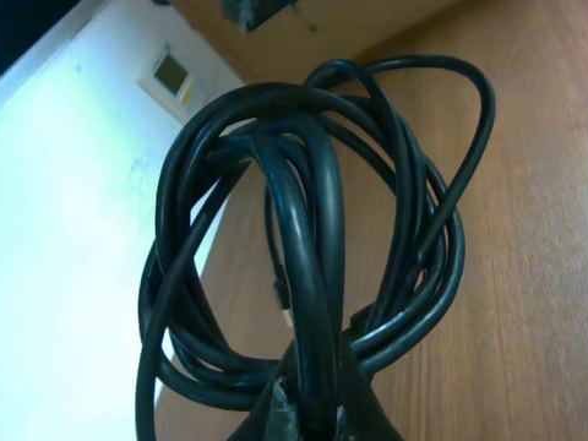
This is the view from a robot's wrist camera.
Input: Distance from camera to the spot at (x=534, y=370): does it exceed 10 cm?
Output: Yes.
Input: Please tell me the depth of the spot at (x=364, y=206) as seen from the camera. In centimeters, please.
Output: 56.0 cm.
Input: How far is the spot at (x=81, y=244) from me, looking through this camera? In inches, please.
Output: 23.0 in.
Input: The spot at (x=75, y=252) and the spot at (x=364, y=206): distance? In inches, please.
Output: 16.0 in.
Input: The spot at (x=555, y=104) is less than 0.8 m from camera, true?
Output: Yes.
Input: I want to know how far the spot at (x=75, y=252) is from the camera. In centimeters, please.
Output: 57.3 cm.
